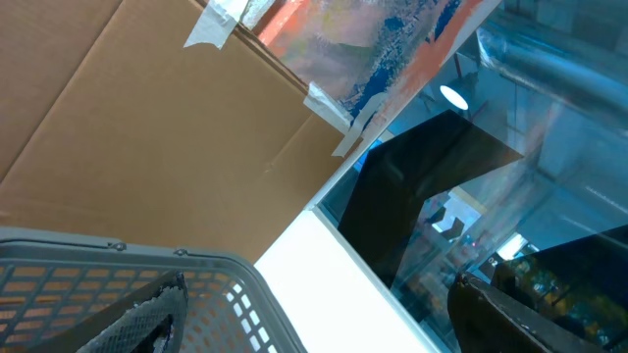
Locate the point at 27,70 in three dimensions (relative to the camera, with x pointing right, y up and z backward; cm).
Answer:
(-32.7, 12.1, -35.7)

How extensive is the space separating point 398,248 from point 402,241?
0.019m

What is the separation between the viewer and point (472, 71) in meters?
0.817

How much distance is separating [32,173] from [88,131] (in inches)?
3.55

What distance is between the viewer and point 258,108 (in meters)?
0.579

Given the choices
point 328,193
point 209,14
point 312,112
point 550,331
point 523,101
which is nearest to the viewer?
point 550,331

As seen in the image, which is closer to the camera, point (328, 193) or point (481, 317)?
point (481, 317)

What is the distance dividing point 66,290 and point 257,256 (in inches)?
20.75

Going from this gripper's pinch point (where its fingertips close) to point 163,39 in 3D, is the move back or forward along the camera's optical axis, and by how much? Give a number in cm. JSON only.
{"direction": "forward", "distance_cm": 32.2}

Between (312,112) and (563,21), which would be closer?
(312,112)

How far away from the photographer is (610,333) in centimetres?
55.2

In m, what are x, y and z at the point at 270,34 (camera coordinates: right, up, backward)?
(-0.074, 0.230, -0.512)

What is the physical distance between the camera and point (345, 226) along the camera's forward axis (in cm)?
85.8

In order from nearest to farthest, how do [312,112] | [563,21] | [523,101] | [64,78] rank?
[64,78], [312,112], [523,101], [563,21]

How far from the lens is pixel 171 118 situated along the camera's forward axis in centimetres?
49.0

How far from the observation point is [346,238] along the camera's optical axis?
84.5 cm

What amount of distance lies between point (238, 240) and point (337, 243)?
0.249 m

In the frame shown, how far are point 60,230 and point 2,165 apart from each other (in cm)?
14.2

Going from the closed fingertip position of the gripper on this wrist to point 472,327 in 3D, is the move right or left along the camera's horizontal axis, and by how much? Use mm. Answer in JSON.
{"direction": "right", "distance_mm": 42}

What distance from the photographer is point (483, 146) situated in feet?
2.452

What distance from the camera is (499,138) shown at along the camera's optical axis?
734 mm

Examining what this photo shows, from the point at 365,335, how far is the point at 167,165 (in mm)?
559

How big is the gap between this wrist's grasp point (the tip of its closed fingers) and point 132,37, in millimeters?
433

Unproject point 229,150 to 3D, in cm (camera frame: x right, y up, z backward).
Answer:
(-16.4, 5.0, -60.0)

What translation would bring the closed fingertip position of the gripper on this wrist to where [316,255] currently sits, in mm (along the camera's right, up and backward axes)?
(1, -173, -748)

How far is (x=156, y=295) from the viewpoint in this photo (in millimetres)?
82

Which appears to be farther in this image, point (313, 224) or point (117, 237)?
point (313, 224)
